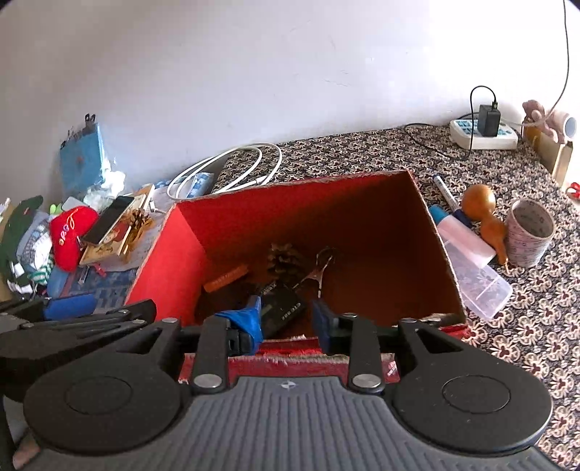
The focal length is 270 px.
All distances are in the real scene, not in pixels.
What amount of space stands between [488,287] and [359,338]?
0.271 metres

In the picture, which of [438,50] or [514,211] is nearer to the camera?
[514,211]

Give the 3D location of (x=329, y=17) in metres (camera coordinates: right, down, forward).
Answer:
(0.085, -0.462, 0.428)

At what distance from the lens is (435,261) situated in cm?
20.3

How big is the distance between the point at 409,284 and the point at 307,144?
0.436 m

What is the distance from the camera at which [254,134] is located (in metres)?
0.650

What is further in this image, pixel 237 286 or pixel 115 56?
pixel 115 56

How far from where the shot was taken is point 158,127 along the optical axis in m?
0.635

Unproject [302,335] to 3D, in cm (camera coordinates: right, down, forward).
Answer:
(1.5, 11.3, 29.1)

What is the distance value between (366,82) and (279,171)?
0.294 m

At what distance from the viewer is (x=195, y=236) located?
14.15 inches

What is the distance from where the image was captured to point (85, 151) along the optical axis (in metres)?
0.607

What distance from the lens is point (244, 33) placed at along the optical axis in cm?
46.7

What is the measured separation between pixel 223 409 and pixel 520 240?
37.5 centimetres

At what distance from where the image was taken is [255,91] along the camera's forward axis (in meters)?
0.569

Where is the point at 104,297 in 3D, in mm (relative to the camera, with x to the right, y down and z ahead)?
(-364, 122, 429)

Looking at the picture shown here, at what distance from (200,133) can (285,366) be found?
2.119 feet

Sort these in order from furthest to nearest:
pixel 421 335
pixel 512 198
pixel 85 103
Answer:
1. pixel 85 103
2. pixel 512 198
3. pixel 421 335

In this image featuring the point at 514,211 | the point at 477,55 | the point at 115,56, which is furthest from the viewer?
the point at 115,56

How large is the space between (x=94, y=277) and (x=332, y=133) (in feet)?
2.150

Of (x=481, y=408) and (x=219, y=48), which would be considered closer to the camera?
(x=481, y=408)

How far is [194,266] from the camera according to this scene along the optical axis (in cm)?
35.1

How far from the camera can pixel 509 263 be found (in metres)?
0.278
